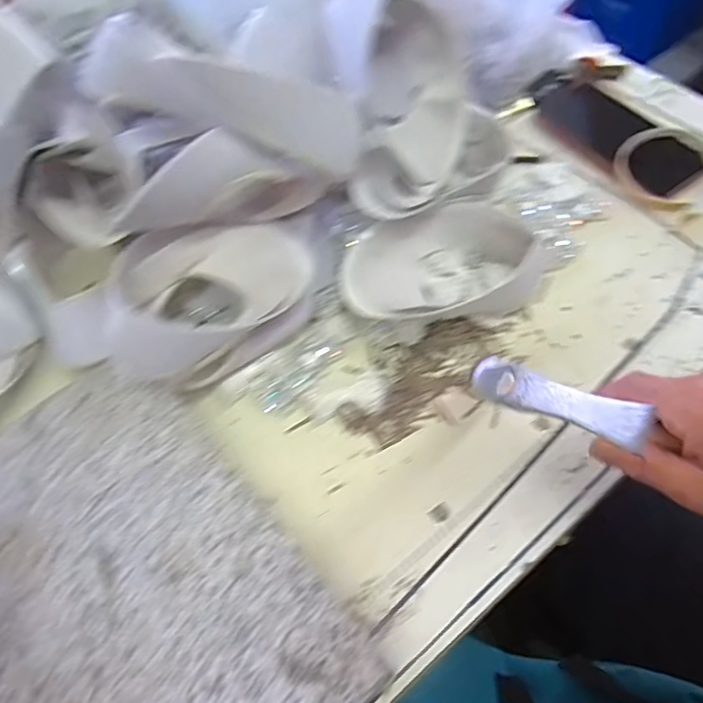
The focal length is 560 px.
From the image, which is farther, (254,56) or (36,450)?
(254,56)

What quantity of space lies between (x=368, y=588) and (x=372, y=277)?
0.229 m

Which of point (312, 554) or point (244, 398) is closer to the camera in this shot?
point (312, 554)

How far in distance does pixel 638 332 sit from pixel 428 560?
0.238 m

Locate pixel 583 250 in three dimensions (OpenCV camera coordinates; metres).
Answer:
(0.195, -0.084, 0.457)

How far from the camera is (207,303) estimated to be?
472mm

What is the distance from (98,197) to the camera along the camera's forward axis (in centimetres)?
47.2

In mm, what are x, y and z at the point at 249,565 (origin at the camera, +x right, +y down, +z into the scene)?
(-61, 130, 336)

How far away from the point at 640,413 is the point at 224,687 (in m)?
0.260

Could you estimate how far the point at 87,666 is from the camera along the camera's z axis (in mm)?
317

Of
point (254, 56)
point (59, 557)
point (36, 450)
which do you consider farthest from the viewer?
point (254, 56)

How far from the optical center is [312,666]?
30.1 centimetres

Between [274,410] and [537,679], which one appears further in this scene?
[537,679]

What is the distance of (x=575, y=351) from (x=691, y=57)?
4.462 feet

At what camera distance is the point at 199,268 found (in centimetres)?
42.4

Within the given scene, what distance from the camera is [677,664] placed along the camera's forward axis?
53.5 cm

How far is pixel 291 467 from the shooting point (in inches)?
15.47

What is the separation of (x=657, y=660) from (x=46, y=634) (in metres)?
0.573

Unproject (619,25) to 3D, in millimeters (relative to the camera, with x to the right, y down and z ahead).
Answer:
(757, -912, 1562)

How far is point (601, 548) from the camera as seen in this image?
592mm

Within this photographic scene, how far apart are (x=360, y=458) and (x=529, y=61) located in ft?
1.403

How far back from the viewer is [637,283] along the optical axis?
1.456 feet

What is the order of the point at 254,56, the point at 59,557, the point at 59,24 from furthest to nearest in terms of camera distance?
1. the point at 59,24
2. the point at 254,56
3. the point at 59,557
